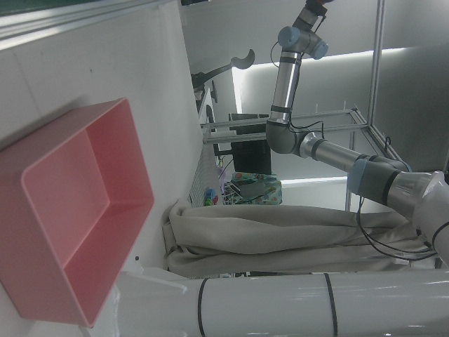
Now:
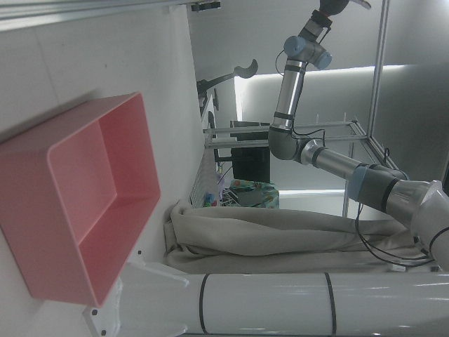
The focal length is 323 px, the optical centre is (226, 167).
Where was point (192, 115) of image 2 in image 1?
[188, 112]
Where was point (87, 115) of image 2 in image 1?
[68, 128]
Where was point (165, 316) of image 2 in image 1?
[164, 324]
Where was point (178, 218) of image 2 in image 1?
[177, 219]
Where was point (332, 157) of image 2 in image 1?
[331, 149]
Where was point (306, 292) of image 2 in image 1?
[305, 295]
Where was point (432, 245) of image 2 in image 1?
[435, 239]
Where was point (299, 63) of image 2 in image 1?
[295, 54]
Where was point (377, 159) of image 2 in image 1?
[378, 148]
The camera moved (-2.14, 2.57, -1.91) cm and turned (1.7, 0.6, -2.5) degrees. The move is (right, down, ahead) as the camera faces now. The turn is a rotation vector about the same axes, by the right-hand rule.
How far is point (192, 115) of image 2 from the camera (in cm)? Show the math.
Same point in image 1: (188, 112)
Lens distortion: small
Corrected for the turn = (188, 112) rotated by (-1.7, -0.6, 2.5) degrees = (187, 120)
Disparity in x = 187 − 192 = -5 px, too small to triangulate
Depth by eye ≈ 157.7 cm
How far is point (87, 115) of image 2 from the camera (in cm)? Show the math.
Same point in image 1: (68, 128)
Lens distortion: small
Corrected for the turn = (68, 128) rotated by (-1.7, -0.6, 2.5) degrees = (66, 131)
Disparity in x = 66 − 87 = -21 px
Pixels from centre = 66 − 226 = -160 px
Depth = (focal length × move right − pixels from centre × move ahead) ÷ disparity = (323 × (-2.14) − (-160) × (-1.91)) ÷ (-21) = (-691.22 − 305.6) ÷ (-21) = -996.82 ÷ (-21) = 47.5 cm
